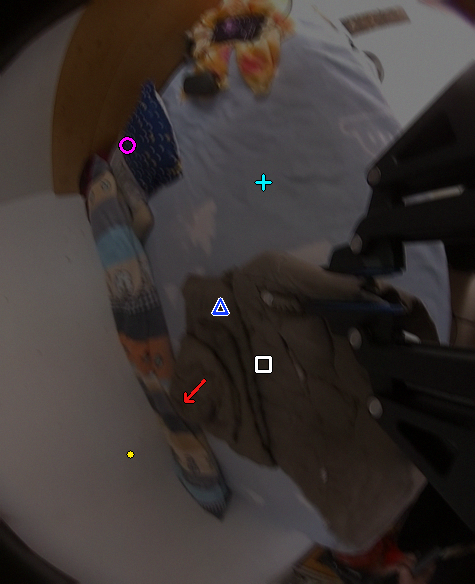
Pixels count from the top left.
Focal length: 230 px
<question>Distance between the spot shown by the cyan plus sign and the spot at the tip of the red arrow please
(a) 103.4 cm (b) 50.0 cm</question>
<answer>b</answer>
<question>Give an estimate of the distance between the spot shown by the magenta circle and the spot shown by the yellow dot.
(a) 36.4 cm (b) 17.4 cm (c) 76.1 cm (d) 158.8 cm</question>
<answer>d</answer>
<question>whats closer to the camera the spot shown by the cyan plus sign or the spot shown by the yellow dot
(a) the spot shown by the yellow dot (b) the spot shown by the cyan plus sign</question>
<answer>b</answer>
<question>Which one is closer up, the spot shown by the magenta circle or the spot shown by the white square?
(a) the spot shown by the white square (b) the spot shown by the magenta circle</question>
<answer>a</answer>
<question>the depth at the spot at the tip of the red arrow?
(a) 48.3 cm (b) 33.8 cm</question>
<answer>a</answer>
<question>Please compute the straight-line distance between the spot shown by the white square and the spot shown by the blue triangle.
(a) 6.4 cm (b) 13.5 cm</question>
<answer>b</answer>
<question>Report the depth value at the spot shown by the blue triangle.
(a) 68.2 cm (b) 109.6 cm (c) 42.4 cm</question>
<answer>c</answer>
